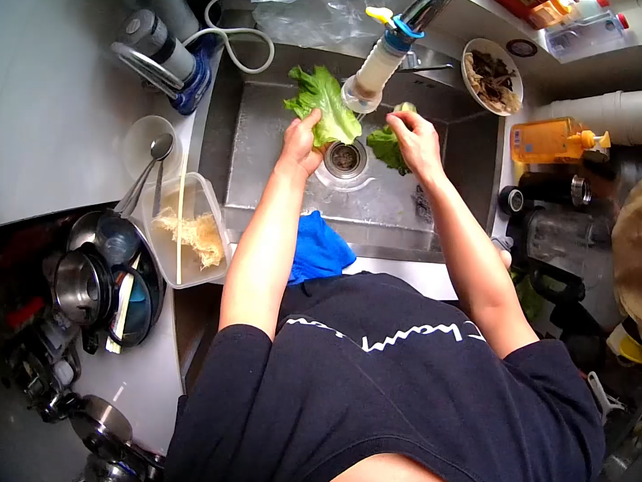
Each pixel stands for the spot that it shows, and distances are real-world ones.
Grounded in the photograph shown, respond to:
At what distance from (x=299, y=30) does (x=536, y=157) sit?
1.866 ft

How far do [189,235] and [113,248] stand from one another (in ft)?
0.555

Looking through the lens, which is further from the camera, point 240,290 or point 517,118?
point 517,118

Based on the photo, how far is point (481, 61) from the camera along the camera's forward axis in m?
0.424

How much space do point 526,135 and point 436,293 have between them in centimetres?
40.0

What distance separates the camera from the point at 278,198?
36.6 centimetres

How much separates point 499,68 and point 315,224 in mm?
543

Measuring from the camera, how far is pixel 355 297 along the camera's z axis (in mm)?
347

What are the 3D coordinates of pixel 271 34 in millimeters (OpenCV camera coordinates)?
(-91, -361, 381)

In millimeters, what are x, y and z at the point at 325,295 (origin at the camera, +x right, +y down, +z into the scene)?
(6, 76, 382)

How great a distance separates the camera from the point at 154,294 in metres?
0.409

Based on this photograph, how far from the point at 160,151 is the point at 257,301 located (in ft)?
1.036

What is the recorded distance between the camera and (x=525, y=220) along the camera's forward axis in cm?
48.9

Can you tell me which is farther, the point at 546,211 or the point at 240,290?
the point at 546,211

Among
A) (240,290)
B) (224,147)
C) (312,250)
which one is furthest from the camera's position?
(224,147)

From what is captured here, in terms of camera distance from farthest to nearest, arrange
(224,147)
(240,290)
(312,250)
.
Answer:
(224,147) → (312,250) → (240,290)

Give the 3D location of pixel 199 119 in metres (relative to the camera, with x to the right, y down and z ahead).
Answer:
(-0.215, -0.209, 0.418)

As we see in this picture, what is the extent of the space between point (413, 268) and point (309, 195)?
12.27 inches

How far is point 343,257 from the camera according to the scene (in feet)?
1.604

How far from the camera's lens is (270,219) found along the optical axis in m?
0.352

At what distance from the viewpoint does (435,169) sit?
0.346 metres

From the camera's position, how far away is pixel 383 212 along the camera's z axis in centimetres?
71.1

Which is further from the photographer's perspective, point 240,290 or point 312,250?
point 312,250
